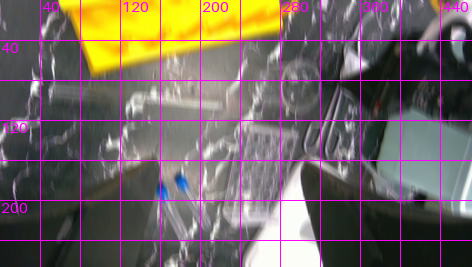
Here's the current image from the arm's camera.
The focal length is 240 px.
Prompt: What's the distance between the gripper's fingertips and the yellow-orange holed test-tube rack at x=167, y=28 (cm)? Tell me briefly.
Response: Looks like 12 cm.

